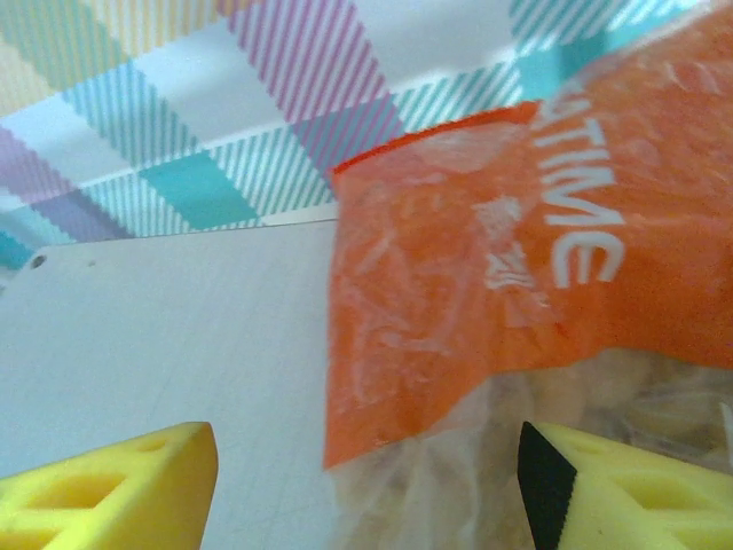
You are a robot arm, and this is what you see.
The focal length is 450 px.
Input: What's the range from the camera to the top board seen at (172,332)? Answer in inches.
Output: 9.9 in.
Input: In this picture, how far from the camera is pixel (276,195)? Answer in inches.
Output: 16.7 in.
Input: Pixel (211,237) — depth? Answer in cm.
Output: 29.1 cm.
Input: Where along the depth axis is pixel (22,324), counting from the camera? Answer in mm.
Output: 317 mm.
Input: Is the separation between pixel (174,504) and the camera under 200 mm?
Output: Yes.
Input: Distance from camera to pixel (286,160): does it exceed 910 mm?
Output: No.
